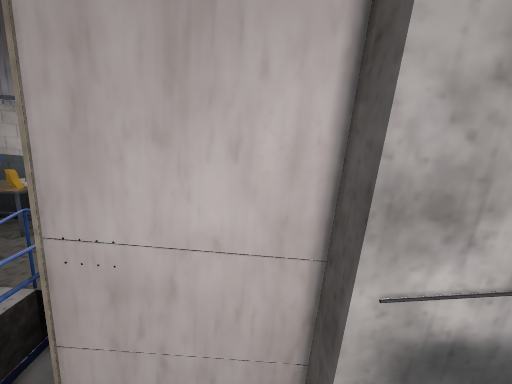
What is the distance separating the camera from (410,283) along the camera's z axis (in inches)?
33.49

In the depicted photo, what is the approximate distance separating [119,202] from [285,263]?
0.837m

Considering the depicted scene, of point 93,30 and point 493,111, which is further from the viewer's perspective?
point 93,30

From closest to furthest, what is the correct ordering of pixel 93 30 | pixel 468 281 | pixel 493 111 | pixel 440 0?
pixel 440 0 < pixel 493 111 < pixel 468 281 < pixel 93 30

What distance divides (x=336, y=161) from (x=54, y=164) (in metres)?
1.255

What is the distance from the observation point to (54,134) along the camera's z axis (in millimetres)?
1025

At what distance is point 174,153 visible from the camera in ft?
3.421

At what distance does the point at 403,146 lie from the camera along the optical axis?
738 mm

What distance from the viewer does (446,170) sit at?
755mm

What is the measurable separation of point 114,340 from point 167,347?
286 millimetres

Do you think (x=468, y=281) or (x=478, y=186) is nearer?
(x=478, y=186)

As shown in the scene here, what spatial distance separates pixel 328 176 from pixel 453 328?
741 mm

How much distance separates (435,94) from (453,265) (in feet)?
1.924

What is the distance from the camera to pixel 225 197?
1.089 meters

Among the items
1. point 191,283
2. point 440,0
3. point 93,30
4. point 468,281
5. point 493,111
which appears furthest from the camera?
point 191,283

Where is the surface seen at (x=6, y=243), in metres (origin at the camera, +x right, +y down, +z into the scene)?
(-3.908, 0.807, 3.708)

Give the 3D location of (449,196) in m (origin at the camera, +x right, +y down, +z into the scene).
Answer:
(0.634, 0.015, 0.775)

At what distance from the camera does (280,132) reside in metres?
1.020

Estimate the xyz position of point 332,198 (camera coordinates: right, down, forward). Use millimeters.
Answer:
(352, 30, 1088)

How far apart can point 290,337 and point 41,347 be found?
2.251 m

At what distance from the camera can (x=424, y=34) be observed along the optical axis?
66.6 cm

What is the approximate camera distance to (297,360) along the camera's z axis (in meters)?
1.304

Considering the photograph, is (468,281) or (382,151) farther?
(468,281)
